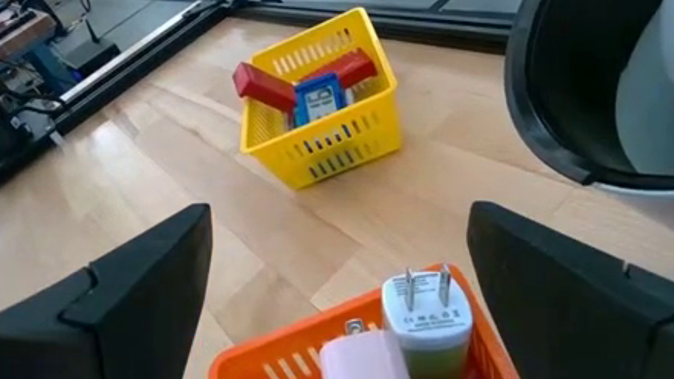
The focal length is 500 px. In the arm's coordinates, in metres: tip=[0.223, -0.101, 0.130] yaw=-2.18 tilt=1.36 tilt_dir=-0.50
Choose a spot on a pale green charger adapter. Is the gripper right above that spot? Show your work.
Pale green charger adapter: at (427, 317)
Spot straight below the gripper: below the picture
Gap right in the picture: about 0.000 m
Gap up in the picture: about 0.028 m
Picture right, in the arm's axes = (cos(yaw), sin(yaw)) = (cos(-2.18), sin(-2.18)) = (-0.572, -0.820)
Picture up, in the arm's axes = (-sin(yaw), cos(yaw)) = (0.820, -0.572)
Move = gap right * picture right + gap up * picture up = 0.000 * (-0.572, -0.820) + 0.028 * (0.820, -0.572) = (0.023, -0.016) m
Target = tip + move = (0.223, -0.101) + (0.023, -0.016) = (0.246, -0.117) m
Length of the move = sqrt(0.023^2 + (-0.016)^2) = 0.028 m
Lined up (within 0.02 m)? 0.028 >= 0.02, so no
